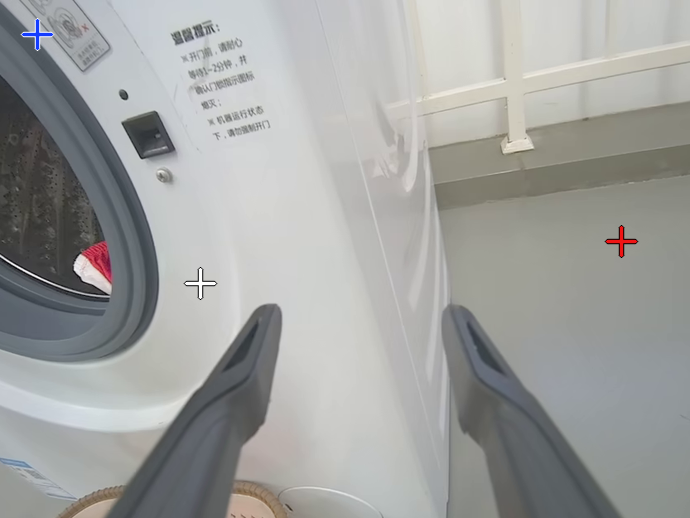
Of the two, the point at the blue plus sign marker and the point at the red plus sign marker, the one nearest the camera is the point at the blue plus sign marker.
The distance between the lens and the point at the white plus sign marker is 26.9 cm.
